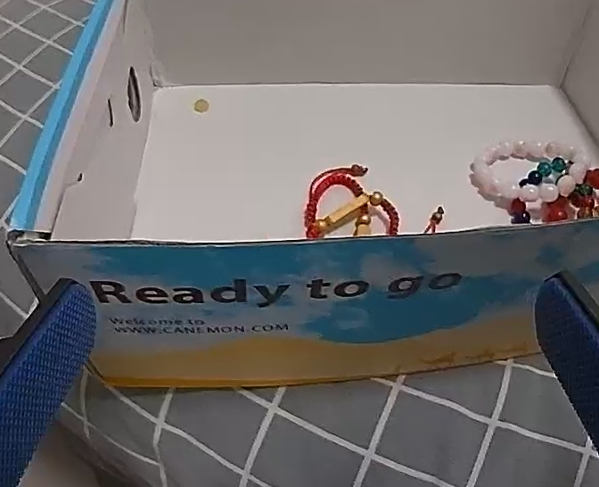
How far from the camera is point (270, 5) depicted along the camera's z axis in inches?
13.10

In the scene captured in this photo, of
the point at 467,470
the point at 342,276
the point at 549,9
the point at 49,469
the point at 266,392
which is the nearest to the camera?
the point at 342,276

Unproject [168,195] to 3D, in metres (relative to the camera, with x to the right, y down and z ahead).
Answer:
(-0.078, -0.027, 0.318)

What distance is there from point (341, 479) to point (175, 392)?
89 millimetres

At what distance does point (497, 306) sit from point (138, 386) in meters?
0.17

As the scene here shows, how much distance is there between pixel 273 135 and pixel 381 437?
20.3 cm

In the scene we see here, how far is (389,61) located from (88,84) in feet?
0.77

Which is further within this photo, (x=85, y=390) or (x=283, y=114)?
(x=283, y=114)

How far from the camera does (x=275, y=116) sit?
1.190ft

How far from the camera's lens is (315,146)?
13.69 inches

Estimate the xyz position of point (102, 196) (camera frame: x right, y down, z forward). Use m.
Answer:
(-0.093, -0.019, 0.246)

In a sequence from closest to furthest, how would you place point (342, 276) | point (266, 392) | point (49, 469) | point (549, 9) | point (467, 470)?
1. point (342, 276)
2. point (467, 470)
3. point (266, 392)
4. point (549, 9)
5. point (49, 469)

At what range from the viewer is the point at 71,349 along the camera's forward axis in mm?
105

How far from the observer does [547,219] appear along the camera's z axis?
0.31 m

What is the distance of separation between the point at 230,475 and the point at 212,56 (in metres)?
0.27

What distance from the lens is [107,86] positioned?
24.7 cm

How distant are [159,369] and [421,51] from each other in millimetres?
281

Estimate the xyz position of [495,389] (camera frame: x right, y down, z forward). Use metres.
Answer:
(0.093, 0.074, 0.249)

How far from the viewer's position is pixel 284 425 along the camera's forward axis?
0.812 feet

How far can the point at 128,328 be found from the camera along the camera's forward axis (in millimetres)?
197

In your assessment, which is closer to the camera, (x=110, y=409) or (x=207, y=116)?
(x=110, y=409)

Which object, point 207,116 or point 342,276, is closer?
point 342,276

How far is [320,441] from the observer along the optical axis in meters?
0.24
